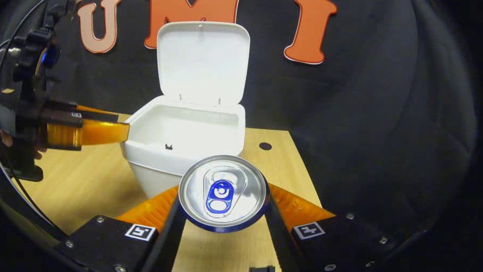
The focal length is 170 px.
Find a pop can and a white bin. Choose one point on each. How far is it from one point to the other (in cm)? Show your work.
Pop can: at (224, 195), depth ≈ 11.2 cm
White bin: at (189, 125), depth ≈ 41.0 cm
Offset in the image plane ≈ 8.9 cm
Depth offset = 41.0 − 11.2 = 29.8 cm
Straight-line distance = √(offset in the image plane² + depth offset²) = √(8.9² + 29.8²) = 31.1 cm
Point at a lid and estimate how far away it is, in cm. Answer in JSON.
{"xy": [202, 47], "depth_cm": 31.9}
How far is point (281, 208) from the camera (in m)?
0.098
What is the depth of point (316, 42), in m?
0.491
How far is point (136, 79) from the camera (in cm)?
67.5
